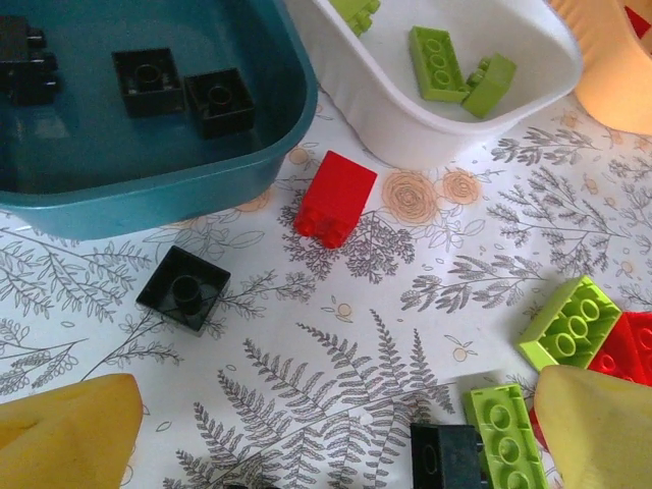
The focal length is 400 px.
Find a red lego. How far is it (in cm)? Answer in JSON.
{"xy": [336, 198], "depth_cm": 21.4}
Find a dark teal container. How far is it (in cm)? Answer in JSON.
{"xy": [89, 172], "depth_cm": 21.5}
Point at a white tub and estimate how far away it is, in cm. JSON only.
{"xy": [365, 71], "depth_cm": 21.6}
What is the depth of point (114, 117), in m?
0.23
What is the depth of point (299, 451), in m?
0.19
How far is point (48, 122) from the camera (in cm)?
21.9
